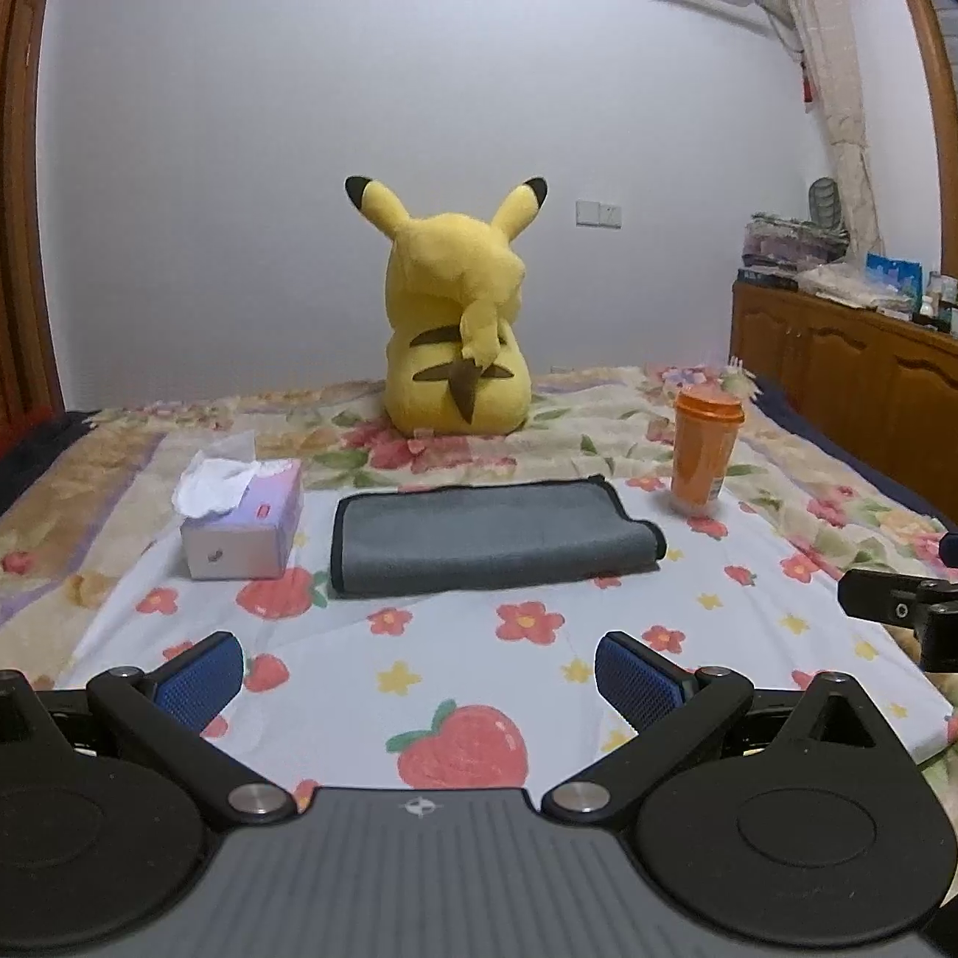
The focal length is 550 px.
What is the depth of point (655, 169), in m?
1.550
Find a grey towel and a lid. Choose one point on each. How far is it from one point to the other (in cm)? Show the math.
Grey towel: pixel (534, 533), depth ~ 51.3 cm
Lid: pixel (706, 400), depth ~ 51.5 cm
Offset in the image plane ~ 23.6 cm
Depth offset = 51.5 - 51.3 = 0.2 cm
Total distance = sqrt(offset in the image plane**2 + depth offset**2) = sqrt(23.6**2 + 0.2**2) = 23.6 cm
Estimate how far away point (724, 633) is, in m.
0.386
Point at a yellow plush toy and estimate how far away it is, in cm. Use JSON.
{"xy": [456, 373], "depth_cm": 78.2}
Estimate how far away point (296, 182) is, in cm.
150.0
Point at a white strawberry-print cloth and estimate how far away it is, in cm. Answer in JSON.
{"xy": [452, 690], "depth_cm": 35.4}
